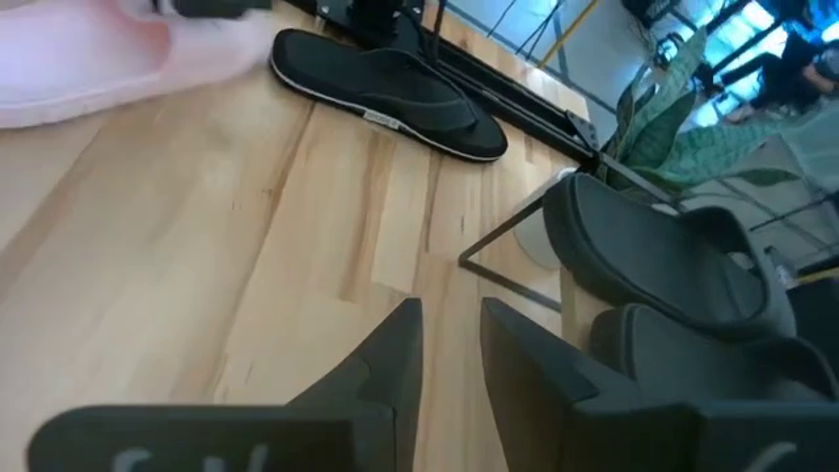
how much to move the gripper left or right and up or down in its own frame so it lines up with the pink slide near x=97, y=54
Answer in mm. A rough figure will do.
The sideways and vertical offset from the gripper's axis to the pink slide near x=97, y=54 is 272 mm left and 76 mm up.
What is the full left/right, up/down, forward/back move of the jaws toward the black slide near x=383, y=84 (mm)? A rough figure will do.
Travel 47 mm left, 51 mm up and 388 mm forward.
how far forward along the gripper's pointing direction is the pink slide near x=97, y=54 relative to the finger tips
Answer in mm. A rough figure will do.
Roughly 279 mm ahead of the tips.
